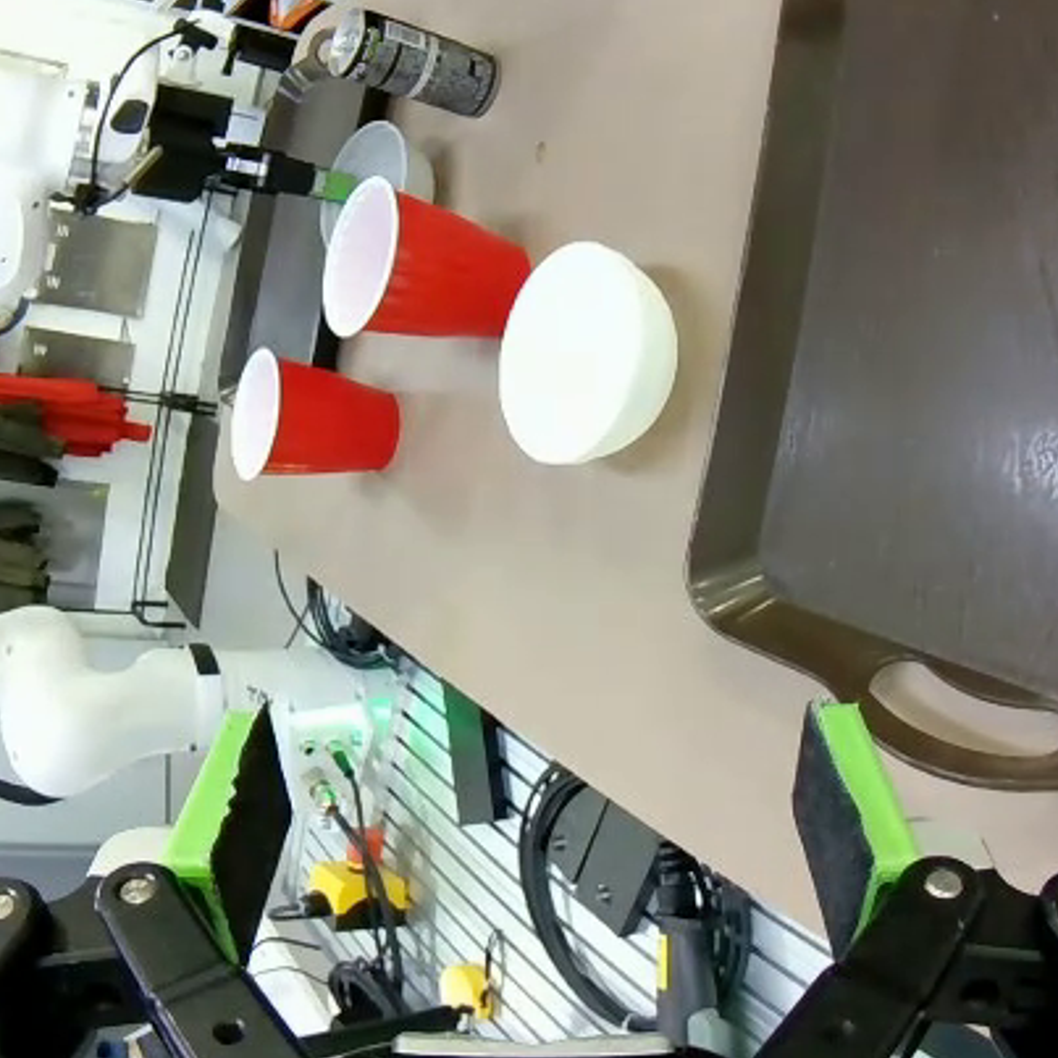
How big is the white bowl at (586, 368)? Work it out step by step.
Actual size ≈ 10.9 cm
Opposite edges: (588, 242), (588, 460)
Size in the image = 460 − 242 = 218 px
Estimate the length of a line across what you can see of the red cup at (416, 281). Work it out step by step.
Actual size ≈ 8.0 cm
Opposite edges: (394, 332), (449, 210)
Size in the image = √((449 − 394)² + (332 − 210)²) = 134 px
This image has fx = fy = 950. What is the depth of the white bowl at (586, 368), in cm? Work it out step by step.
Depth = focal length × actual size ÷ size in the image = 950 × 10.9 ÷ 218 = 47.5 cm
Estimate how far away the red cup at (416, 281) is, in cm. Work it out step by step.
Depth = focal length × actual size ÷ size in the image = 950 × 8.0 ÷ 134 = 56.7 cm
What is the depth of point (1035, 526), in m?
0.30
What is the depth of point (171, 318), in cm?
398.6
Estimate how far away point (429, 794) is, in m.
0.89
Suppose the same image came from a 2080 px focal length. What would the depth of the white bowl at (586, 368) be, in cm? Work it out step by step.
Depth = focal length × actual size ÷ size in the image = 2080 × 10.9 ÷ 218 = 104.0 cm
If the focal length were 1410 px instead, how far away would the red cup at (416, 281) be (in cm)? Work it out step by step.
Depth = focal length × actual size ÷ size in the image = 1410 × 8.0 ÷ 134 = 84.2 cm
